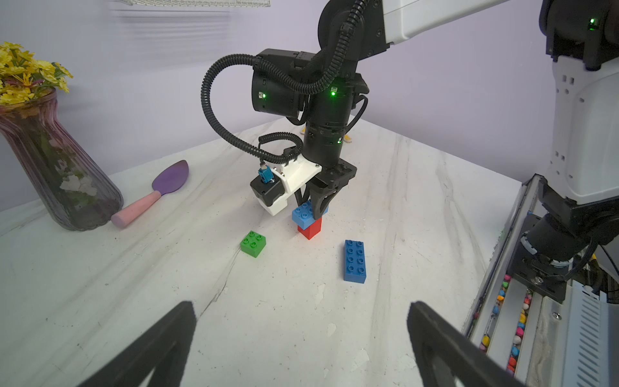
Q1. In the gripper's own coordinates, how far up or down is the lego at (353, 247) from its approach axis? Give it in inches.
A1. Go 6.6 in down.

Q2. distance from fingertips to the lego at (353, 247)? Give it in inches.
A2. Distance is 11.9 in.

